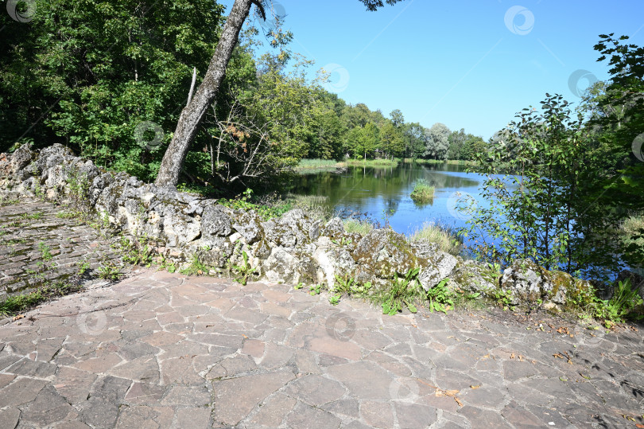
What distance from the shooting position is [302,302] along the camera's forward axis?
4.72m

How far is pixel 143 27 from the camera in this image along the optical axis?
41.1ft

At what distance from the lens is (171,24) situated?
12.1m

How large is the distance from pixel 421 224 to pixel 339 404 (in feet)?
41.7

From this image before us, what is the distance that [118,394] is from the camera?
9.10ft

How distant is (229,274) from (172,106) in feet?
28.8

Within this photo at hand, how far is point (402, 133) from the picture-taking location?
7944cm

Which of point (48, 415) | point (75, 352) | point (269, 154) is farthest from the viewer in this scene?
point (269, 154)

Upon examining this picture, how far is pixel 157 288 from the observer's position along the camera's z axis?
4887 millimetres

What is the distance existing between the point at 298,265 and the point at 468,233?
3.77 metres

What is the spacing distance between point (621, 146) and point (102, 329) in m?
6.77

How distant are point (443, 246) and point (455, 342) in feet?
24.2

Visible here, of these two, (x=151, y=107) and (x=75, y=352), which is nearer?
(x=75, y=352)

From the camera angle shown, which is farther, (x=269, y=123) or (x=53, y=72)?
(x=269, y=123)

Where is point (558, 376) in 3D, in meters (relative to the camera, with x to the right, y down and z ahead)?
(2.29, 1.57, 3.29)

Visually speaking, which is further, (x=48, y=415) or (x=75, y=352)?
(x=75, y=352)

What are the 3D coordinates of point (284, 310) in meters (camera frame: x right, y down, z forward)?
(-0.49, 1.25, 4.43)

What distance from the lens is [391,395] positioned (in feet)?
9.64

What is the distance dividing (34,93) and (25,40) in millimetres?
2328

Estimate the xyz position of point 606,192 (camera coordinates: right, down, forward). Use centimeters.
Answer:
(384, -30, 460)

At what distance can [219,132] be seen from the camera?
13391 millimetres

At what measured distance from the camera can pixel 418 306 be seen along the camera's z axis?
185 inches

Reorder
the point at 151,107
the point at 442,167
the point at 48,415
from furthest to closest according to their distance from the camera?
the point at 442,167, the point at 151,107, the point at 48,415
